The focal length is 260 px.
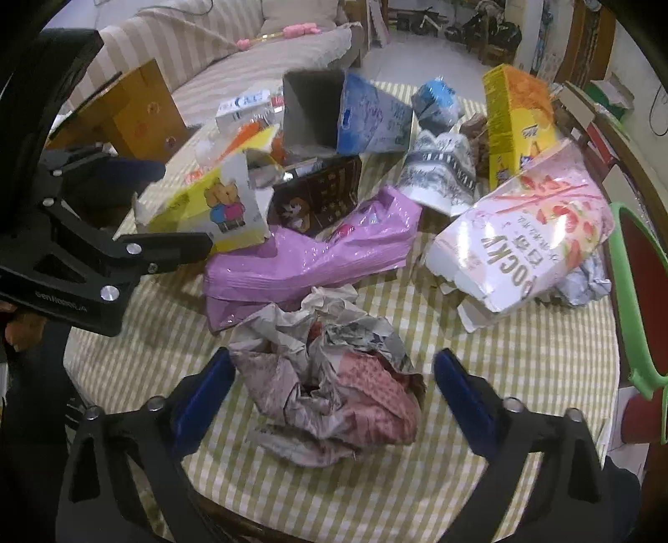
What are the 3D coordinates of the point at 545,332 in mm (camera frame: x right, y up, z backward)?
(150, -36, -134)

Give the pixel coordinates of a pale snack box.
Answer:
[531, 242]

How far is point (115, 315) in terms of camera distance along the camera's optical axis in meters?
0.08

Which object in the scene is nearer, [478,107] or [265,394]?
[265,394]

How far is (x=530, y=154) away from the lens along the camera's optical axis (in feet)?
0.41

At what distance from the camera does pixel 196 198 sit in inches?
4.48

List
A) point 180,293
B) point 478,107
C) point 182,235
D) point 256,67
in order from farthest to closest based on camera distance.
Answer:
1. point 256,67
2. point 478,107
3. point 180,293
4. point 182,235

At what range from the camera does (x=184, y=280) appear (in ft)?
0.57

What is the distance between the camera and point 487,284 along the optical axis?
105mm

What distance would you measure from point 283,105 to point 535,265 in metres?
0.15

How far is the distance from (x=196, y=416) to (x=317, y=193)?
13.4 cm

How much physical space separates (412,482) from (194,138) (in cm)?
42.7

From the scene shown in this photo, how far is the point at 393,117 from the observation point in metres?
0.15

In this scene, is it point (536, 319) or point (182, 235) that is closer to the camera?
point (182, 235)

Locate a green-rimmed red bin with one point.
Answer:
(626, 292)

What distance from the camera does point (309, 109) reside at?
0.10 m

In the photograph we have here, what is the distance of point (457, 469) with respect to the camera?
106 mm

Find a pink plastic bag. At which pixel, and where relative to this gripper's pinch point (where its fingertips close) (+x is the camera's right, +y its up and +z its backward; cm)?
(309, 259), offset (-1.3, 4.8, -0.1)

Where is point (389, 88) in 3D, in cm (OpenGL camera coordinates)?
(8.3, 28.7, -29.7)
